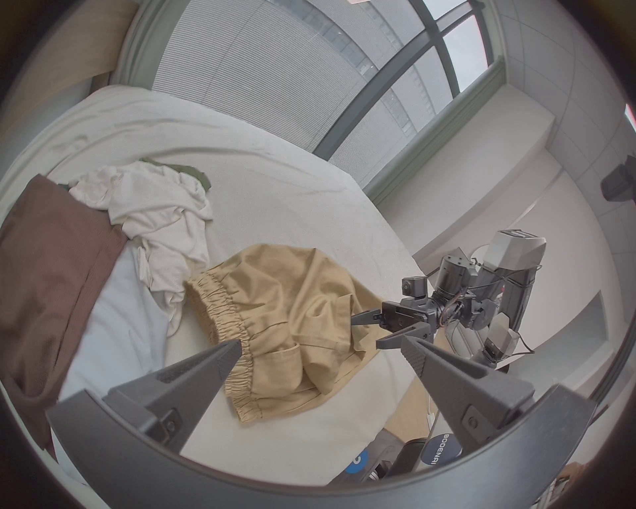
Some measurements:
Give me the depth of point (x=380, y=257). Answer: 721 millimetres
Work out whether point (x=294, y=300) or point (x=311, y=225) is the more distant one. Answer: Point (x=311, y=225)
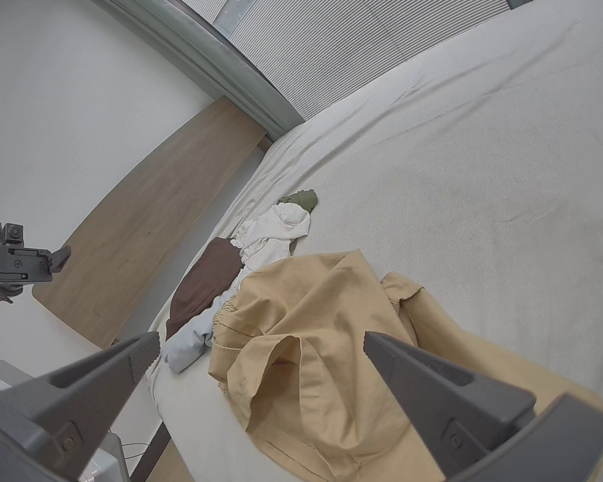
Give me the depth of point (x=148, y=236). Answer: 798 millimetres
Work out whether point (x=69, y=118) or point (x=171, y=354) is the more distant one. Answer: Point (x=69, y=118)
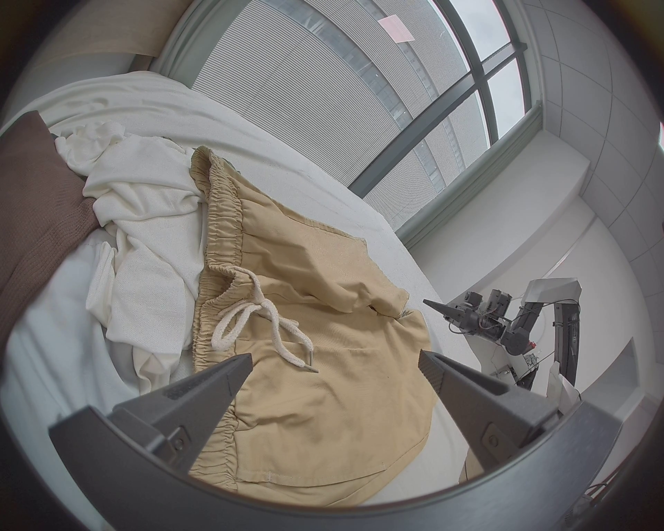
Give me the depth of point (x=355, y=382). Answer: 195 millimetres
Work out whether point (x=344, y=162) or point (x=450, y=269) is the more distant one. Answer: Point (x=450, y=269)
